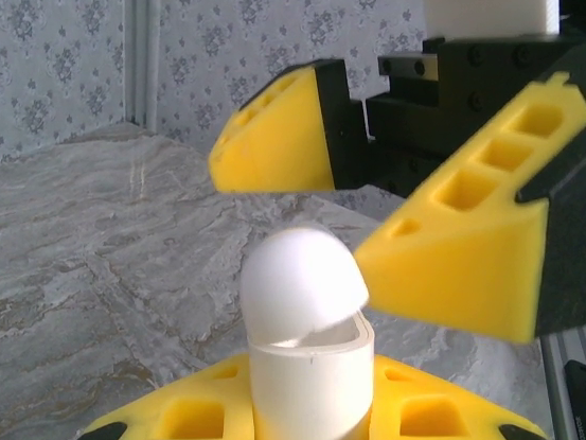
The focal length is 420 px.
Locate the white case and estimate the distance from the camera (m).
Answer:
(311, 384), 0.057 m

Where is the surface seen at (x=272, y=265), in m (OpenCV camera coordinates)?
(-0.003, 0.007, 0.062)

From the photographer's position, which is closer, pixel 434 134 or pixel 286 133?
pixel 434 134

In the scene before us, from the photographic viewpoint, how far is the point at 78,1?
0.593 meters

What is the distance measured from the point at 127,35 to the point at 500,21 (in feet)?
2.330

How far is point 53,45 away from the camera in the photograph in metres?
0.581

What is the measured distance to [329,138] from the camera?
0.172m

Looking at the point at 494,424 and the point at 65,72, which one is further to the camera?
the point at 65,72

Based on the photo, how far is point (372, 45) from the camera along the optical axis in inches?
24.06

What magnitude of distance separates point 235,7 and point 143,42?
17.7 cm

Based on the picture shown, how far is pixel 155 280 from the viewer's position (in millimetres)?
429

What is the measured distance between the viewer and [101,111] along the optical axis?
71.2cm

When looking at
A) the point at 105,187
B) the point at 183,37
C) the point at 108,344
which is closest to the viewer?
the point at 108,344

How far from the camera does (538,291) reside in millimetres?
75

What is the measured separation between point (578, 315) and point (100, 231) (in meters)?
0.478

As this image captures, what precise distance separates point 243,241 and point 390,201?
0.959 ft

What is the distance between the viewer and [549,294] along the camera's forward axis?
0.076 meters

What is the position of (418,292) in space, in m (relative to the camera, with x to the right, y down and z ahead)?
(0.023, 0.013, 0.076)
